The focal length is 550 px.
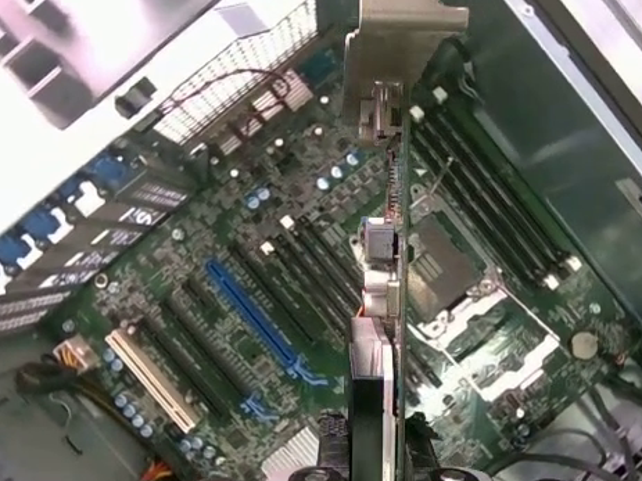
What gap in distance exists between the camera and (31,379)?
1.063 ft

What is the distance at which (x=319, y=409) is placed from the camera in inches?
14.98

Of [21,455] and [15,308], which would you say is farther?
[15,308]

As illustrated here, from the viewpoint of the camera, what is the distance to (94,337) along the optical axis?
0.387m

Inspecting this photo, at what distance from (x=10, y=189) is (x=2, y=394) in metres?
0.140

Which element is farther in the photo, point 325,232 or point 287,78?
point 325,232

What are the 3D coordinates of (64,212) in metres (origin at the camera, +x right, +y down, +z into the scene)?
(-0.128, -0.014, 0.278)

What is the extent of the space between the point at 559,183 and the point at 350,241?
5.57 inches

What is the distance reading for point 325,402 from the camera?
381 millimetres

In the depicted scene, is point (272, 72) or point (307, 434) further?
point (307, 434)

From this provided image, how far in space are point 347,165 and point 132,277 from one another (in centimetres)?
16.9

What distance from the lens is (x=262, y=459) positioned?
0.382 metres

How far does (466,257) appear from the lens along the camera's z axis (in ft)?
1.241

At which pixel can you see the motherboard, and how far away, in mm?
(226, 262), 384 mm

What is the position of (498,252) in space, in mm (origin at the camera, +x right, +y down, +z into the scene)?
(125, 9, 378)

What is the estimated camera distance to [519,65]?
0.272 meters

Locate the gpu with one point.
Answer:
(380, 330)

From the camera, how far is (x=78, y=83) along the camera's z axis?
0.389 metres

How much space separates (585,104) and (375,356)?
16.7cm
